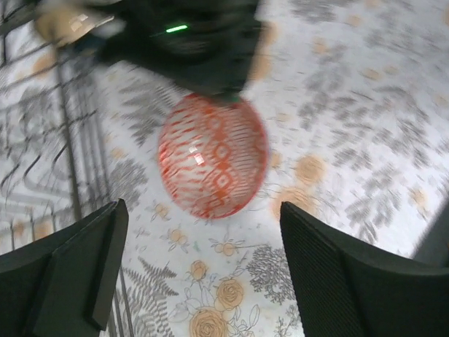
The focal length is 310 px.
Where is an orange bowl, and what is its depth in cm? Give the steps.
Position in the image: (214, 144)
Edges: (158, 151), (266, 163)
Size in pixels = sqrt((266 - 158)^2 + (163 - 151)^2) = 109 px
Actual size: about 10.7 cm
Distance = focal length * actual size / size in pixels = 310 * 10.7 / 109 = 30.4 cm
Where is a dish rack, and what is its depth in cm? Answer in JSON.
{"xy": [8, 176], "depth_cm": 43.6}
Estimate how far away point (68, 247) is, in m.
0.09
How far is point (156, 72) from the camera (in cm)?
18.6
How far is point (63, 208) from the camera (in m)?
0.40
